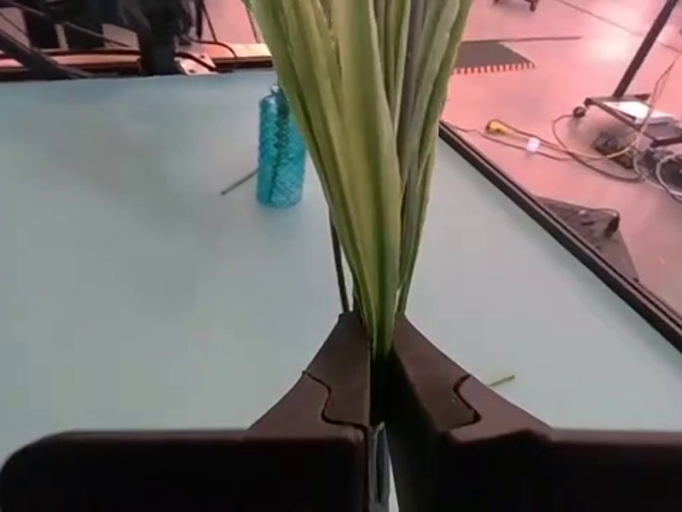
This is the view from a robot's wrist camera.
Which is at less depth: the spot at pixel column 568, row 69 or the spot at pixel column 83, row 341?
spot at pixel column 83, row 341

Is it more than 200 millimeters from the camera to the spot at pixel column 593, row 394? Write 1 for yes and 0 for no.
1

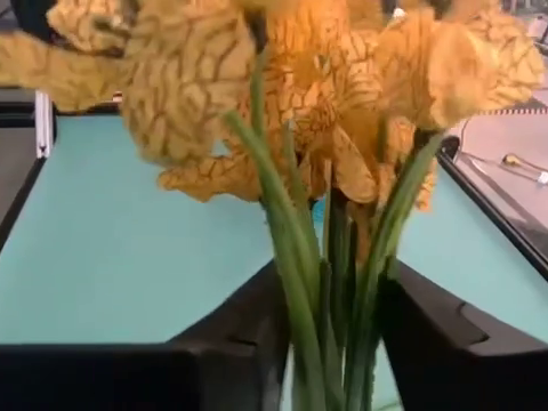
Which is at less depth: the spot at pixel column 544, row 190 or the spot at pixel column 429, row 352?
spot at pixel column 429, row 352

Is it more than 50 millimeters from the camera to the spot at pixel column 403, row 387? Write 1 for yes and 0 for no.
1

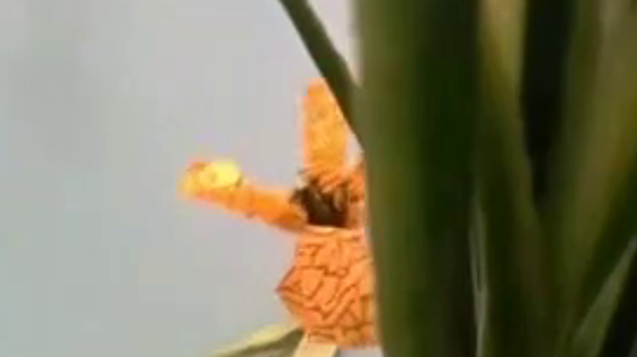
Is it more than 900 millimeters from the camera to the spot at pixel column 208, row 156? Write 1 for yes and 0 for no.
0

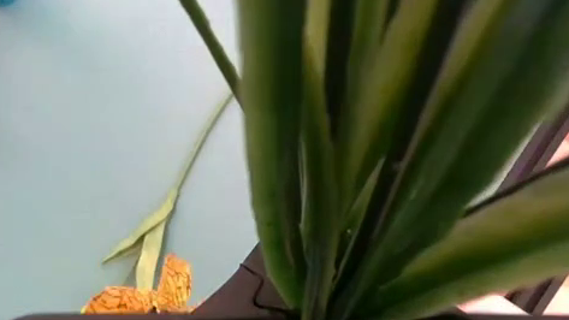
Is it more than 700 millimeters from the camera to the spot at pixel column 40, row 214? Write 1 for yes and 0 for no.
0

